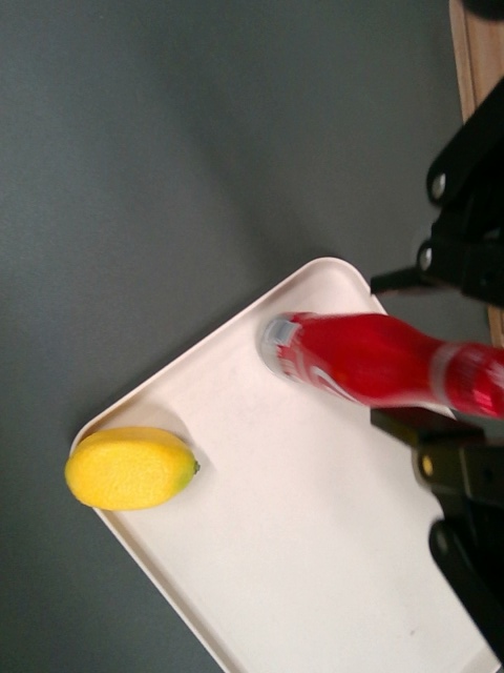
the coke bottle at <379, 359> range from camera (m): 0.150
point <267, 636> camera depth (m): 0.305
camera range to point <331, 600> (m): 0.316
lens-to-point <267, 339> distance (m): 0.290
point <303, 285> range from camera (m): 0.317
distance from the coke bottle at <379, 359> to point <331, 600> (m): 0.261
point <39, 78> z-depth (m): 0.286
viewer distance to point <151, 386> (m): 0.293
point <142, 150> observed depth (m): 0.299
